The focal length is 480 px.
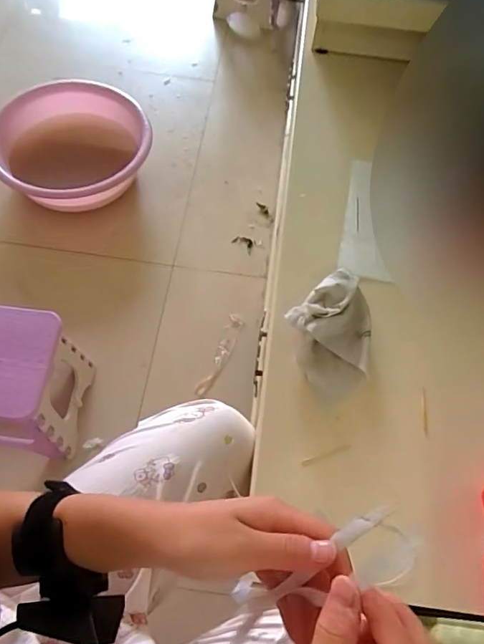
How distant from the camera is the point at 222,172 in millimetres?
1187

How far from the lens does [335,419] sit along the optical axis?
1.854 feet

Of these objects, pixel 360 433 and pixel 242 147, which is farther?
pixel 242 147

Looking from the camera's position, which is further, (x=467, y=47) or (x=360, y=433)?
(x=467, y=47)

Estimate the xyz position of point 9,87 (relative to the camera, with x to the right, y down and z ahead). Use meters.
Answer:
(-0.622, -0.623, 1.330)

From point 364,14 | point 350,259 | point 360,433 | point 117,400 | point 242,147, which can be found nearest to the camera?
point 360,433

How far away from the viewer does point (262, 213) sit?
3.677 ft

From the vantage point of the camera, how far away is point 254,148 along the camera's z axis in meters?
1.209

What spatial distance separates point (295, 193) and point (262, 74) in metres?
0.576

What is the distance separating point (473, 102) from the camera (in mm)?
726

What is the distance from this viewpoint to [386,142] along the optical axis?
2.669ft

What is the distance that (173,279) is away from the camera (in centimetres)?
101.0

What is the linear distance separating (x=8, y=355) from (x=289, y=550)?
57.8 cm

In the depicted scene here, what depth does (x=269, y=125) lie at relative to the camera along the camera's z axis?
1.240 meters

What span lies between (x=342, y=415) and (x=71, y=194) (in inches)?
27.94

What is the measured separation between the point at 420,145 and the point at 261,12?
2.991 feet

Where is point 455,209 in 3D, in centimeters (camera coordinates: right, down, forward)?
(33.8, -17.5, 79.7)

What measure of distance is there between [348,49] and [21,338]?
749 mm

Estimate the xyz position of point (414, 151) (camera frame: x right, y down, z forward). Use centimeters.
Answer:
(27.1, -26.6, 79.8)

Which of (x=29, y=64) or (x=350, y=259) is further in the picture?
(x=29, y=64)

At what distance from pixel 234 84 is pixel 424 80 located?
684mm

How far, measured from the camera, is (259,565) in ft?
0.841

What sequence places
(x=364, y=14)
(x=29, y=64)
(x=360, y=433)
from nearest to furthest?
(x=360, y=433) → (x=364, y=14) → (x=29, y=64)
